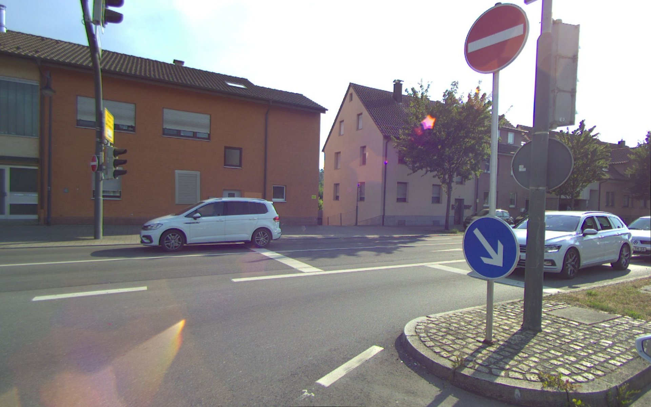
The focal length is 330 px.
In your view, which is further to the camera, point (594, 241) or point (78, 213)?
point (78, 213)

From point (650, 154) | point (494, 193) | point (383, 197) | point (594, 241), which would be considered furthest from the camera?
point (650, 154)

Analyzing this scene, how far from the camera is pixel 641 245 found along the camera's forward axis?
1019cm

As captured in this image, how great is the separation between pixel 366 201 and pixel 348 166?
3835 mm

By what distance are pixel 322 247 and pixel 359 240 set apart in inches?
118

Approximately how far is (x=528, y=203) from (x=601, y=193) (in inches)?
1693

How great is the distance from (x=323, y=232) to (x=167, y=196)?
8.14 metres

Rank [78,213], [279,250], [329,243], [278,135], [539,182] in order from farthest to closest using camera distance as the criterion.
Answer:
[278,135]
[78,213]
[329,243]
[279,250]
[539,182]

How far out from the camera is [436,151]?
1956 cm

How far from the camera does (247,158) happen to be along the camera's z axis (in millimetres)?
19015

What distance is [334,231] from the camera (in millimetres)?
17620

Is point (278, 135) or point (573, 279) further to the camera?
point (278, 135)

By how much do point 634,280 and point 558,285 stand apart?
5.04 feet

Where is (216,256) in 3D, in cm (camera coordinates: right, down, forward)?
(-310, 134, 927)

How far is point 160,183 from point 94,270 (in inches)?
423

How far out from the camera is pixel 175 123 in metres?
17.2

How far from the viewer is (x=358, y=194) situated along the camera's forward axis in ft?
85.4

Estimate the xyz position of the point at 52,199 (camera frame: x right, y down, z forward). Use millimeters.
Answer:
(-12240, -282, 14816)

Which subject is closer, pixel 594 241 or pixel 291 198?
pixel 594 241

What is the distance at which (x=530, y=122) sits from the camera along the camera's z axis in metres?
3.55

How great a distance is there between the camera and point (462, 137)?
742 inches

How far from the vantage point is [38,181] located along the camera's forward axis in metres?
14.6

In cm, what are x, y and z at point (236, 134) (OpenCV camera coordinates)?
(-509, -381, 1865)
